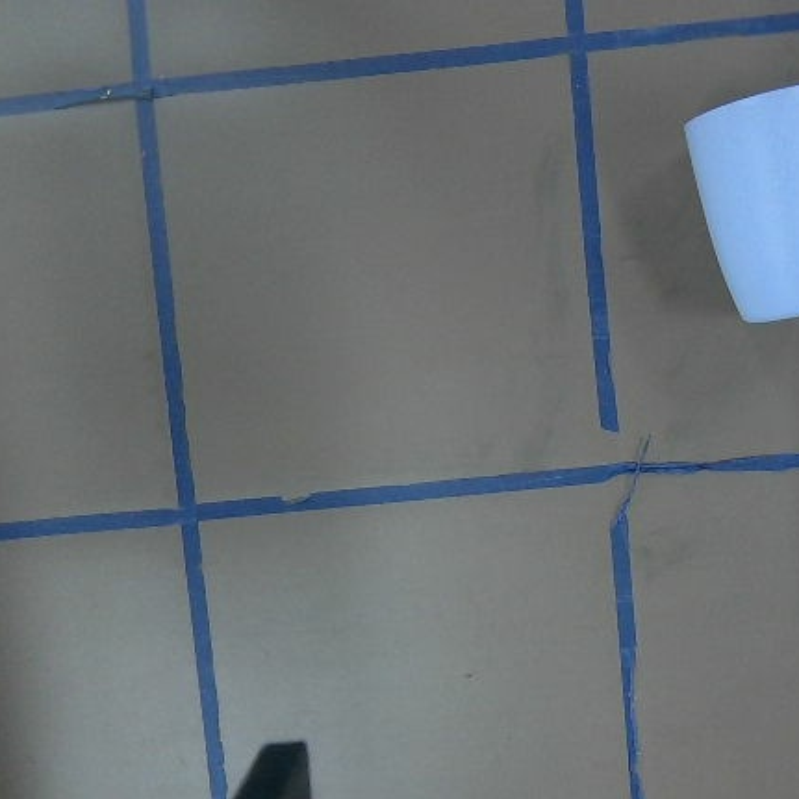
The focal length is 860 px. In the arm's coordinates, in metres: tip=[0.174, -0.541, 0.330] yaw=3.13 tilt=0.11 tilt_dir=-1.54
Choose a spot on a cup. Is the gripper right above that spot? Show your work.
Cup: at (768, 152)
Going straight down, the gripper lands at: (532, 552)
Error right in the picture ≈ 0.116 m
Error up in the picture ≈ 0.196 m
Picture right, in the arm's axes = (cos(yaw), sin(yaw)) = (cos(3.13), sin(3.13)) = (-1.000, 0.012)
Picture up, in the arm's axes = (-sin(yaw), cos(yaw)) = (-0.012, -1.000)
Move = error right * picture right + error up * picture up = 0.116 * (-1.000, 0.012) + 0.196 * (-0.012, -1.000) = (-0.118, -0.195) m
Goal = tip + move = (0.174, -0.541) + (-0.118, -0.195) = (0.056, -0.736) m
Length of the move = sqrt((-0.118)^2 + (-0.195)^2) = 0.228 m
Lined up (within 0.02 m)? 0.228 >= 0.02, so no
